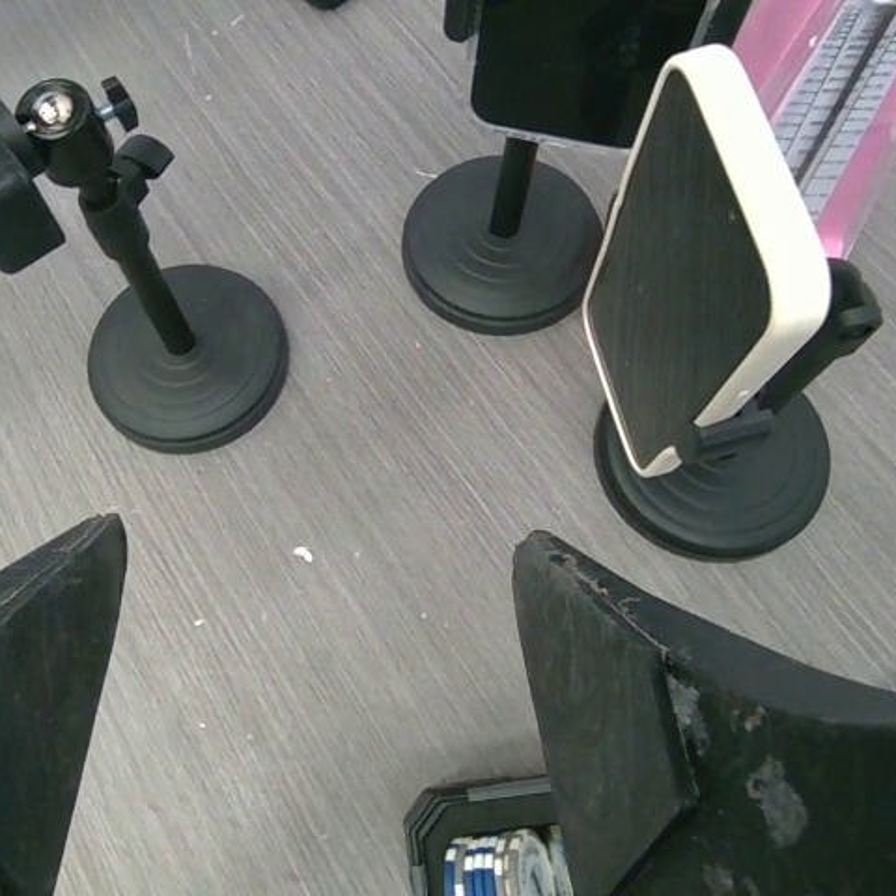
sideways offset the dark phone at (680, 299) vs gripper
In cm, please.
Right by 10.0 cm.

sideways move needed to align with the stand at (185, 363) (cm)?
Left by 7.7 cm.

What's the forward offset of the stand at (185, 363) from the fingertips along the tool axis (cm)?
Approximately 23.3 cm.

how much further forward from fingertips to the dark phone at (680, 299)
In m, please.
Approximately 0.092 m.

